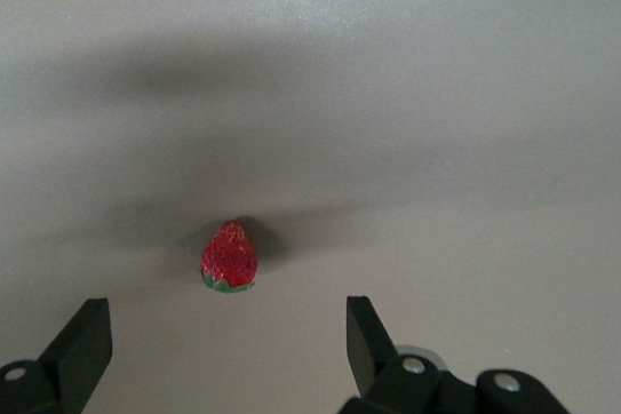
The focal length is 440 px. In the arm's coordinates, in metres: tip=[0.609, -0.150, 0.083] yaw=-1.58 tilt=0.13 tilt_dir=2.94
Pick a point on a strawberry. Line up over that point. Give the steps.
Strawberry: pixel (228, 255)
Going straight down, the gripper lands at: (241, 213)
Error right in the picture ≈ -0.007 m
Error up in the picture ≈ -0.015 m
Picture right, in the arm's axes = (cos(yaw), sin(yaw)) = (cos(-1.58), sin(-1.58)) = (-0.009, -1.000)
Picture up, in the arm's axes = (-sin(yaw), cos(yaw)) = (1.000, -0.009)
Move = error right · picture right + error up · picture up = -0.007 · (-0.009, -1.000) + (-0.015) · (1.000, -0.009) = (-0.015, 0.007) m
Goal = tip + move = (0.609, -0.150) + (-0.015, 0.007) = (0.594, -0.143) m
Length of the move = √((-0.015)² + 0.007²) = 0.017 m
Lined up before the move (within 0.02 m)? 0.017 < 0.02, so yes
